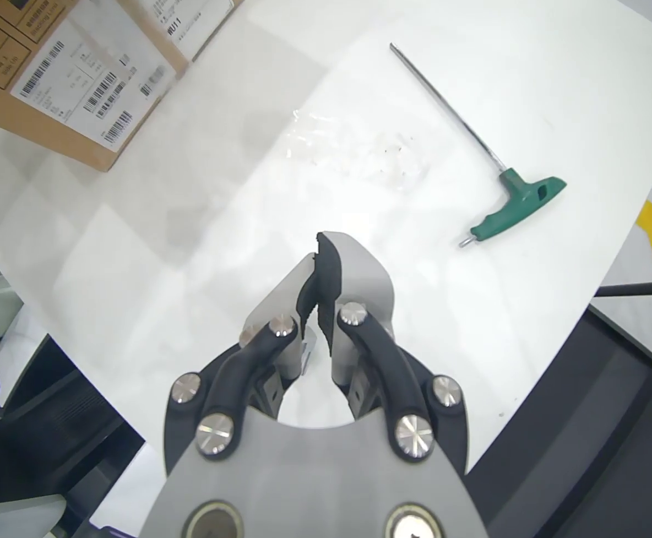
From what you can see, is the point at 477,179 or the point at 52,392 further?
the point at 52,392

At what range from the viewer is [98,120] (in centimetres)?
20.8

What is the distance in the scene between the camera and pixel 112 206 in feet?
0.81

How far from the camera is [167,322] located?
0.766 ft

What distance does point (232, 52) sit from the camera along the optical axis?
0.784 feet

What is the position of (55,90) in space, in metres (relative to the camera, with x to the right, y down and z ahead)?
(-0.202, -0.132, 0.168)

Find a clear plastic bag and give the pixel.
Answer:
(361, 152)

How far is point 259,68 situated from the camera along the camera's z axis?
235 mm

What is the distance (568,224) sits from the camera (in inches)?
7.66

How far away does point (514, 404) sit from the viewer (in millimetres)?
194

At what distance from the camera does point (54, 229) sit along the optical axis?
0.836 ft

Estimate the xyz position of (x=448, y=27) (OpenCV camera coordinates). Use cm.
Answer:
(11.1, -21.9, 21.3)

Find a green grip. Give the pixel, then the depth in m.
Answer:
(517,205), 0.188 m

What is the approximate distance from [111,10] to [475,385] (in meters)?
0.39

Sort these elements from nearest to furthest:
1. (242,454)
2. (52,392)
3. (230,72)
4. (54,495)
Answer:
1. (242,454)
2. (230,72)
3. (54,495)
4. (52,392)

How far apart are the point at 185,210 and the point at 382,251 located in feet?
0.60

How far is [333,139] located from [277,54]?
0.11 meters

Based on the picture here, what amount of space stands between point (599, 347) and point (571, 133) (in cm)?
74.1

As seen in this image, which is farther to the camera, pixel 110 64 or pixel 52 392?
pixel 52 392
